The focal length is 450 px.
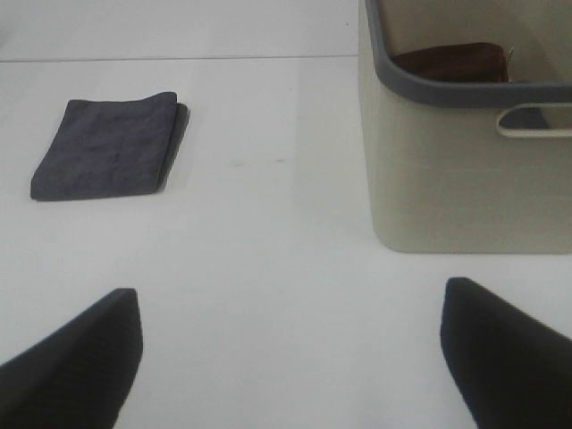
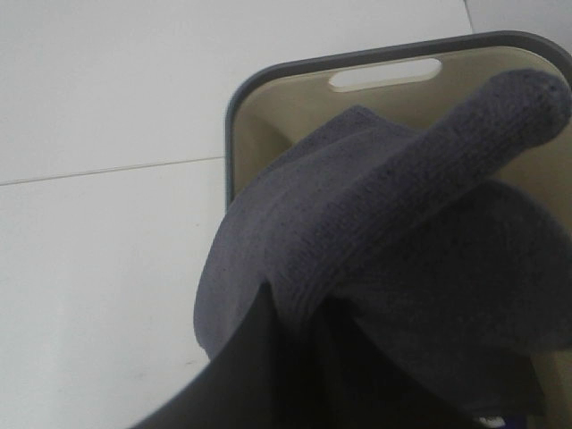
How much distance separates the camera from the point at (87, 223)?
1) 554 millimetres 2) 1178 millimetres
1) 554 millimetres
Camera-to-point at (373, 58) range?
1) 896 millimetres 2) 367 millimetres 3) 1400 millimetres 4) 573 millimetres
2) 367 millimetres
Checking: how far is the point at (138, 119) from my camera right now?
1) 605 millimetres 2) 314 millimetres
1) 605 millimetres
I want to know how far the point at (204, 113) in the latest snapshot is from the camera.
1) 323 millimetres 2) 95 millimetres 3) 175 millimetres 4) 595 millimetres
4) 595 millimetres
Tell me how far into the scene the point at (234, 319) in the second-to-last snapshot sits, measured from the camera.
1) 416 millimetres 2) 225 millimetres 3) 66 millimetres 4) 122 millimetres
1) 416 millimetres
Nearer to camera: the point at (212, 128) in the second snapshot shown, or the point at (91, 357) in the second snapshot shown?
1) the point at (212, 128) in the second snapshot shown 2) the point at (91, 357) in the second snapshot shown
2) the point at (91, 357) in the second snapshot shown
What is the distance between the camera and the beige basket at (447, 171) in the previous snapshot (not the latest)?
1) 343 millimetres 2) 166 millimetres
1) 343 millimetres
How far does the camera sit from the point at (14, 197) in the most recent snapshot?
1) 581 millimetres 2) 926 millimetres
1) 581 millimetres
